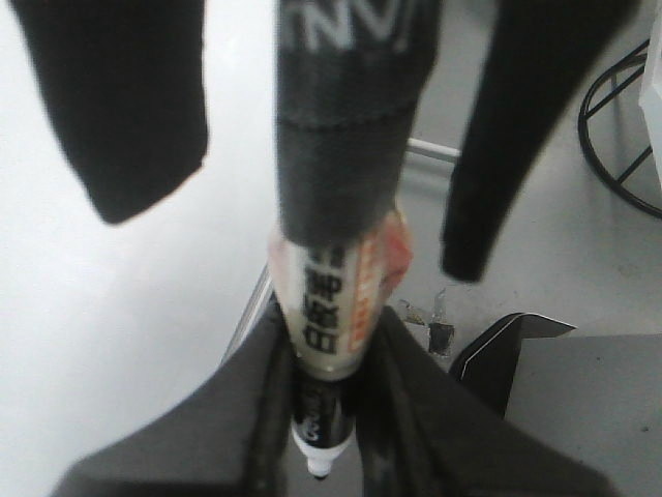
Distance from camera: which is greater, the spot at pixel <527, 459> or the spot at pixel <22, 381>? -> the spot at pixel <22, 381>
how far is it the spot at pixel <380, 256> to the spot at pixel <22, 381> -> 29.4 cm
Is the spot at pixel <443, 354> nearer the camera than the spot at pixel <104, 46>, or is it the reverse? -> the spot at pixel <104, 46>
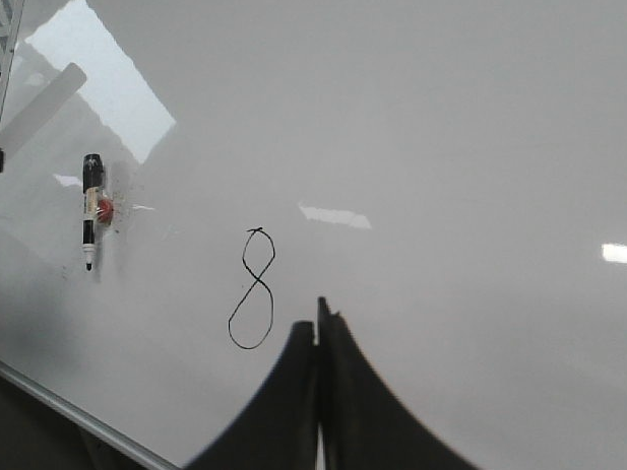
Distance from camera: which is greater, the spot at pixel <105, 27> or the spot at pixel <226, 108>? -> the spot at pixel <105, 27>
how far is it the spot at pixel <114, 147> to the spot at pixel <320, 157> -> 30.3 cm
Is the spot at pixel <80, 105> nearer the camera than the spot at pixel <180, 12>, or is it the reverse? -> the spot at pixel <180, 12>
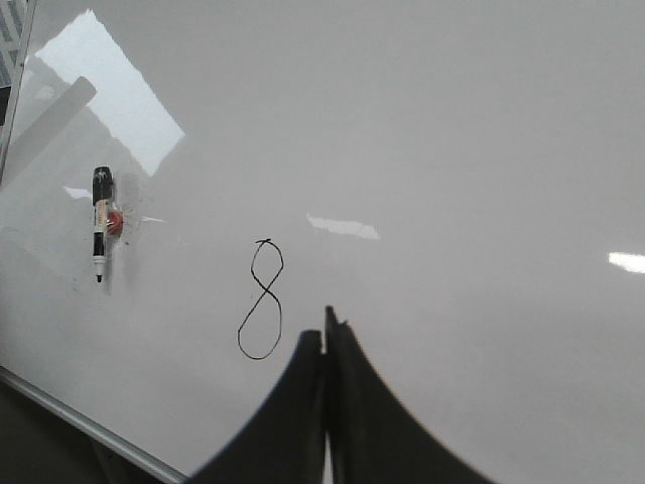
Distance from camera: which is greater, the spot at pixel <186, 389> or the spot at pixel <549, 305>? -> the spot at pixel <186, 389>
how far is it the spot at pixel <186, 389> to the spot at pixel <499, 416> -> 32.4 cm
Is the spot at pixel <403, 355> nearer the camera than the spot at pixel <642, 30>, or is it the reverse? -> the spot at pixel <642, 30>
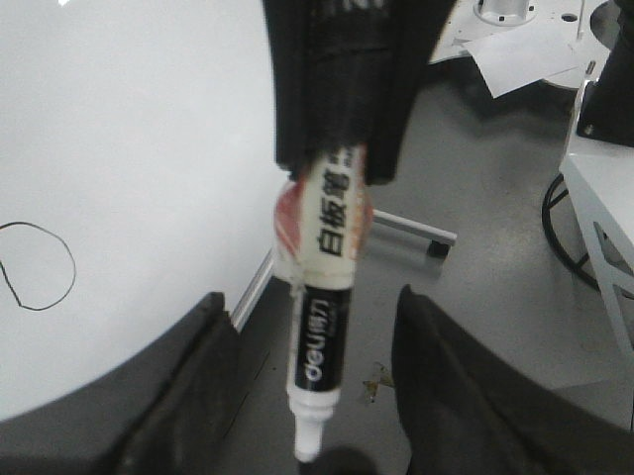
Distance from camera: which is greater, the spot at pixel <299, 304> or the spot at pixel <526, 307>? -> the spot at pixel <526, 307>
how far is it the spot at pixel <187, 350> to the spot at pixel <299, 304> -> 3.2 cm
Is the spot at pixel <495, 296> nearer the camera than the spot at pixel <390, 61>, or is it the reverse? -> the spot at pixel <390, 61>
